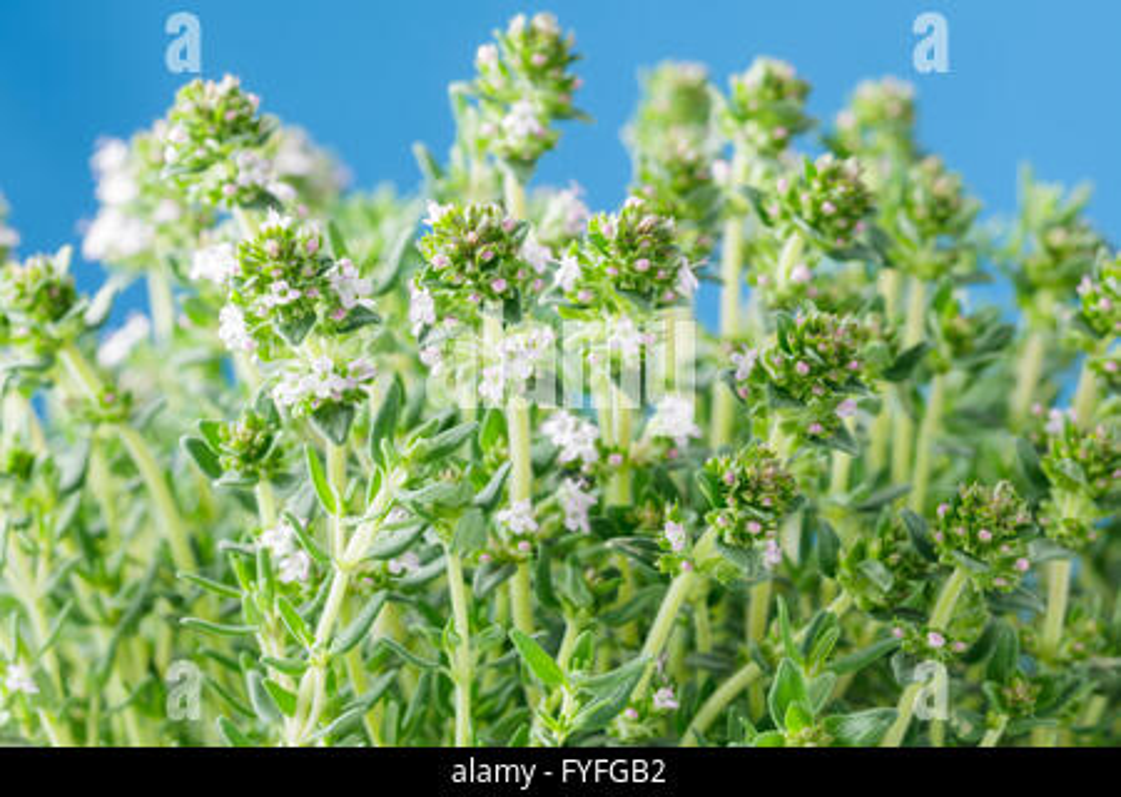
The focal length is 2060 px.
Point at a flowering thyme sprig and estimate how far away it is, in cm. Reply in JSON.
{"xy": [524, 90], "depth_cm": 25.6}
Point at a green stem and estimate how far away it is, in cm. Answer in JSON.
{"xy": [728, 330], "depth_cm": 27.5}
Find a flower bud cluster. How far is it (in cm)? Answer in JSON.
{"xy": [678, 153], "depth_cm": 27.1}
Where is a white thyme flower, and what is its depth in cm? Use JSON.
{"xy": [320, 382], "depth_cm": 21.8}
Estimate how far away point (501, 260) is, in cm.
21.6
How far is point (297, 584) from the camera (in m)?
0.235
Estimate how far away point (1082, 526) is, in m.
0.245
